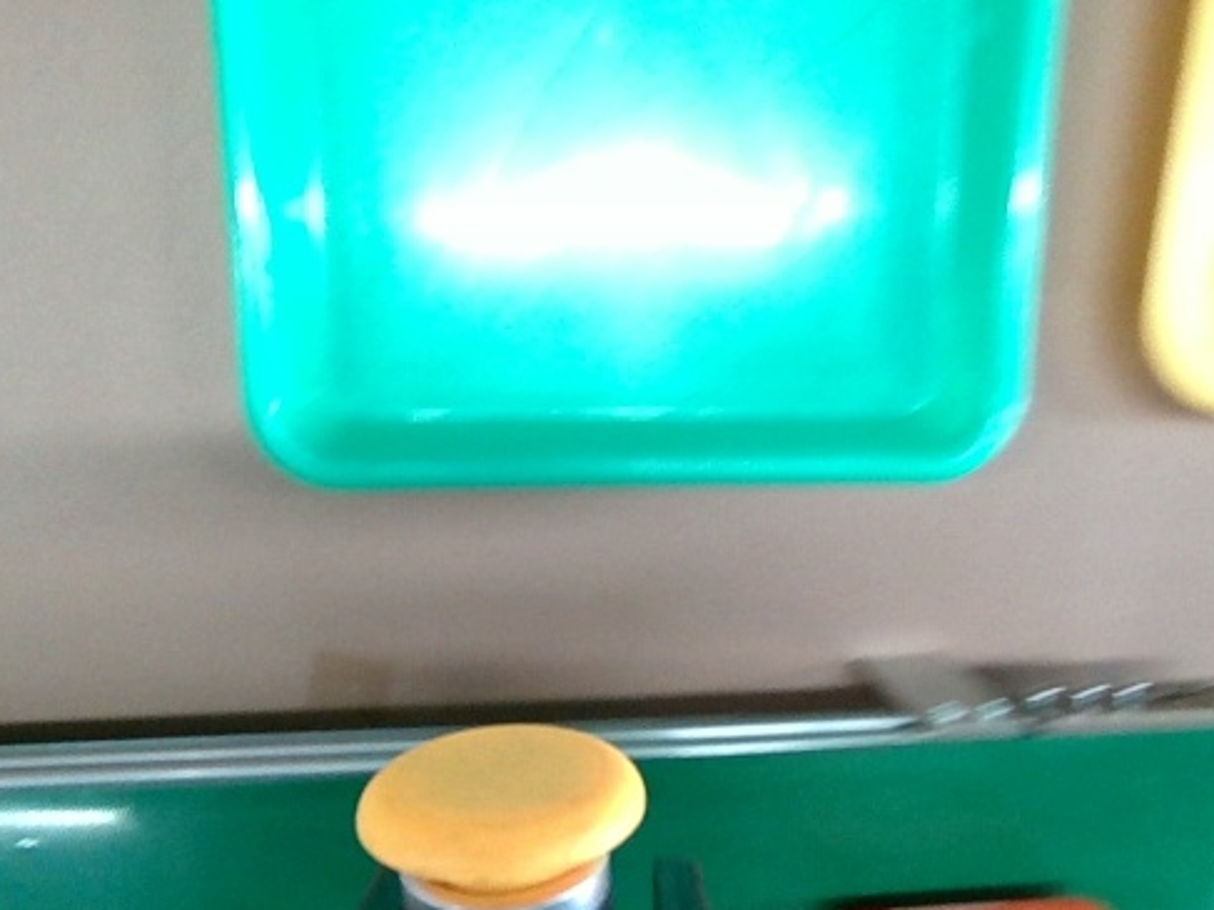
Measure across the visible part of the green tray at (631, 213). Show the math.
True span ≈ 25.3 cm
Edge pixels: (233, 225), (1043, 225)
Span in pixels = 1043 − 233 = 810 px
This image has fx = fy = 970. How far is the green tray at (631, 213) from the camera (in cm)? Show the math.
Depth = focal length × true span ÷ span in pixels = 970 × 25.3 ÷ 810 = 30.3 cm
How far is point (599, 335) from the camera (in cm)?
32.7
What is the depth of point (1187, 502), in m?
0.355
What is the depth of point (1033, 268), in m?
0.308
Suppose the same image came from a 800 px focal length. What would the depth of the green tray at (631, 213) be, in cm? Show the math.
Depth = focal length × true span ÷ span in pixels = 800 × 25.3 ÷ 810 = 25.0 cm
